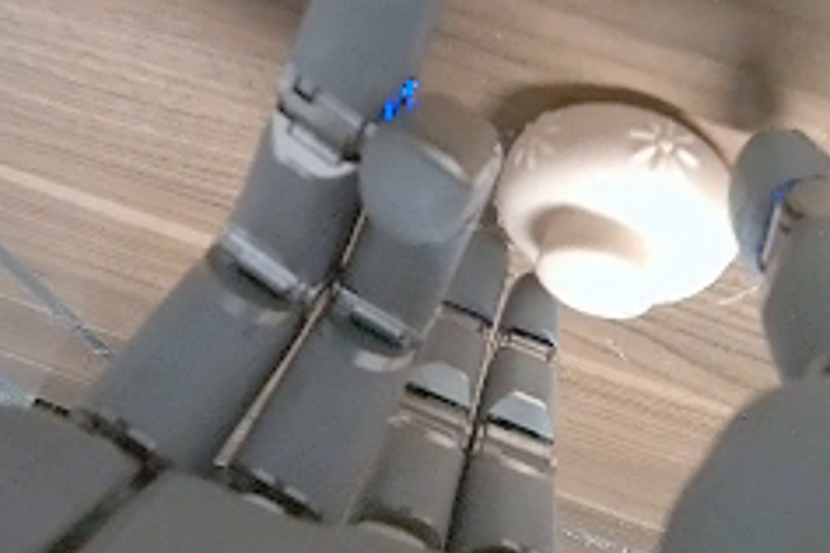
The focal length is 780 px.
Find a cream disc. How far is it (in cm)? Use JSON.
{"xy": [621, 201], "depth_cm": 15.1}
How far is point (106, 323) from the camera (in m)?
0.43
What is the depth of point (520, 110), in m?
0.17
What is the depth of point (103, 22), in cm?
18.7
